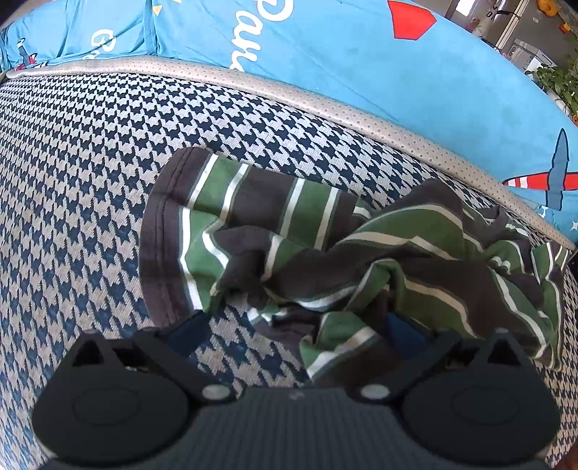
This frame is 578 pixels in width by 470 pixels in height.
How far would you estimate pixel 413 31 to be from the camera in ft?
0.69

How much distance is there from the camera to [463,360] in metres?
0.07

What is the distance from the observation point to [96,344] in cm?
6.7

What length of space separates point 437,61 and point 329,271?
0.926 feet

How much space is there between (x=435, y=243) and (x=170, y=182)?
0.22m

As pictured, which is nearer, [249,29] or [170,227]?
[170,227]

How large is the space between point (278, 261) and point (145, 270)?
9.9cm

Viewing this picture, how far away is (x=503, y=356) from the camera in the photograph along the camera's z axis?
6.8 cm

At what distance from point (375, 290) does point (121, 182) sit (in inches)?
8.95

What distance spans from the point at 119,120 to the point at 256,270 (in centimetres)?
24.7

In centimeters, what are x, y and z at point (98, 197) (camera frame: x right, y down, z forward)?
(-17.7, -4.7, 19.1)

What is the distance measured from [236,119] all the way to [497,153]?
33.1cm

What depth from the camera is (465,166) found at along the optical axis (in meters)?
0.28

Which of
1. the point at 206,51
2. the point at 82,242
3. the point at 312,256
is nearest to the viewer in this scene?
the point at 312,256

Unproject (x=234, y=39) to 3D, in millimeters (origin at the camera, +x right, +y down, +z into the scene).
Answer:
(-77, -264, 257)

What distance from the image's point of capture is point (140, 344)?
0.07 metres

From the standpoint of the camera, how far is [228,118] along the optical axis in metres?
0.25

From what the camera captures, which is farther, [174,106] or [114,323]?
[174,106]

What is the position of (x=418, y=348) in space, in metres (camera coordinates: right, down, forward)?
(0.048, 0.039, 0.093)

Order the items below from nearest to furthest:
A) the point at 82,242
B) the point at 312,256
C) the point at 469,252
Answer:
the point at 312,256 → the point at 82,242 → the point at 469,252

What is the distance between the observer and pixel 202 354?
6.29 inches

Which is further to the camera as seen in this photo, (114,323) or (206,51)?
(206,51)

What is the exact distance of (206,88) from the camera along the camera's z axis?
27.3 cm
